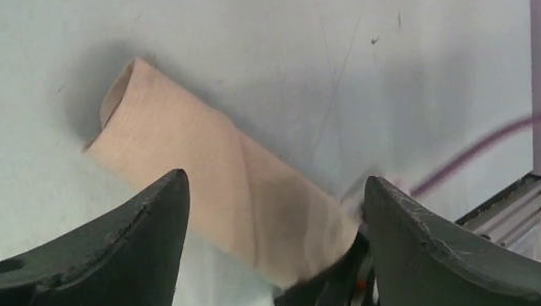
Question: How much is the distance from the spot at (416, 177) to the flat packet @ (204, 164)? Use inches.
Answer: Looks like 11.8 inches.

Question: How much is the distance from the spot at (88, 137) to the spot at (214, 241)? Use inches.
Answer: Looks like 4.9 inches.

Question: How much is the distance from the spot at (95, 113) to the spot at (248, 146)? Use inches.
Answer: Looks like 4.4 inches.

Question: How much is the distance from the spot at (447, 70) to the spot at (145, 193)? Use inches.
Answer: Looks like 19.6 inches.

Question: Compare the depth of the spot at (145, 193) and the spot at (248, 146); which is closer to the camera?
Answer: The spot at (145, 193) is closer to the camera.

Question: How far off is the flat packet @ (204, 164) from whoever took this picture? Use inches.
Answer: Looks like 12.6 inches.

Question: I want to know how far the spot at (88, 137) is from the camera. Use inches.
Answer: About 11.6 inches from the camera.

Question: The spot at (447, 70) vs the spot at (214, 241), which is nearer the lens?
Answer: The spot at (214, 241), I think.

